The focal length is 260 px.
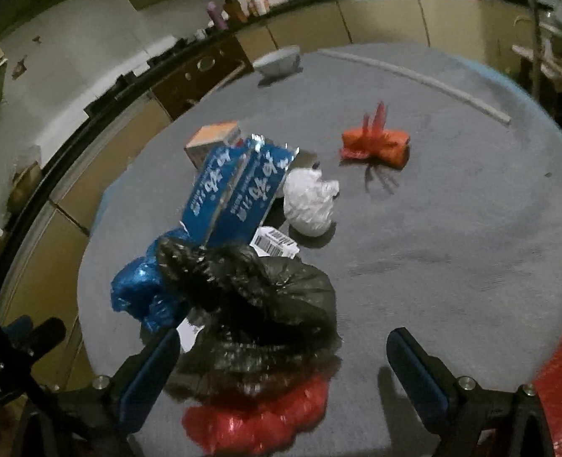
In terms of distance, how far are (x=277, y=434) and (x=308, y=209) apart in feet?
0.486

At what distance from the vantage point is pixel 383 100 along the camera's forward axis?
0.305 m

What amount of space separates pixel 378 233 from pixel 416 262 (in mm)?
39

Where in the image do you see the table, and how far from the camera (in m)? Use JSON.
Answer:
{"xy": [465, 226], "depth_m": 0.156}

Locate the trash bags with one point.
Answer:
[264, 293]

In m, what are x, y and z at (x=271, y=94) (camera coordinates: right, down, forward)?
(-0.019, -0.270, 0.469)

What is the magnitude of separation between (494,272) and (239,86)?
0.701 m

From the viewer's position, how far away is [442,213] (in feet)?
0.559

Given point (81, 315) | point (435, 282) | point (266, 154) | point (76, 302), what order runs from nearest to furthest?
point (435, 282), point (266, 154), point (81, 315), point (76, 302)

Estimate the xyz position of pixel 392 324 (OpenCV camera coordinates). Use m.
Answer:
(0.068, 0.057, 0.139)

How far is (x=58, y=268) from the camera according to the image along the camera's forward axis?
16.02 inches

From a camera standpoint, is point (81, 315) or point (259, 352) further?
point (81, 315)

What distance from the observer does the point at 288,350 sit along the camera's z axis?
0.366 feet

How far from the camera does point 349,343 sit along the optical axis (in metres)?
0.143

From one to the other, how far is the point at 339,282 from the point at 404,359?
8.9cm

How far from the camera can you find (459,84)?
0.278 metres

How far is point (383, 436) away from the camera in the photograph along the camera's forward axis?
0.098 metres

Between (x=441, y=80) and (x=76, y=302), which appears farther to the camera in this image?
(x=76, y=302)

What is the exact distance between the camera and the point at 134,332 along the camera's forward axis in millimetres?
219
